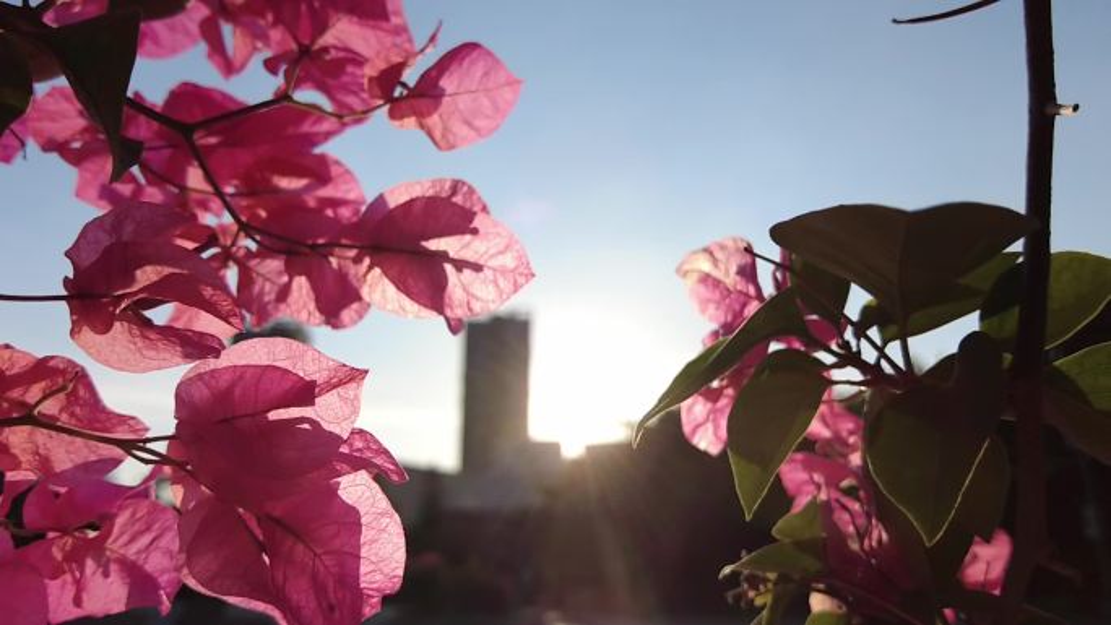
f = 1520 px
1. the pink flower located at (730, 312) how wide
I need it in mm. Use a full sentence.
Measured across, the pink flower located at (730, 312) comes to 36 mm.
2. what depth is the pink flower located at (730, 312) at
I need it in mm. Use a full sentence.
Along the camera's viewing axis, the pink flower located at (730, 312) is 413 mm out.
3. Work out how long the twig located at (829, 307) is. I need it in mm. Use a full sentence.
Tip to tip, the twig located at (829, 307) measures about 45 mm.
